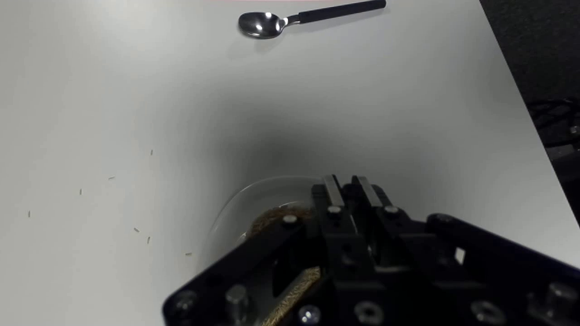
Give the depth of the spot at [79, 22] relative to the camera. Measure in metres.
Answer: 0.440 m
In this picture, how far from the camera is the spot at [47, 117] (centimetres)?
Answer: 40.0 cm
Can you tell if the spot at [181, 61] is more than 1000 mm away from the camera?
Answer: no
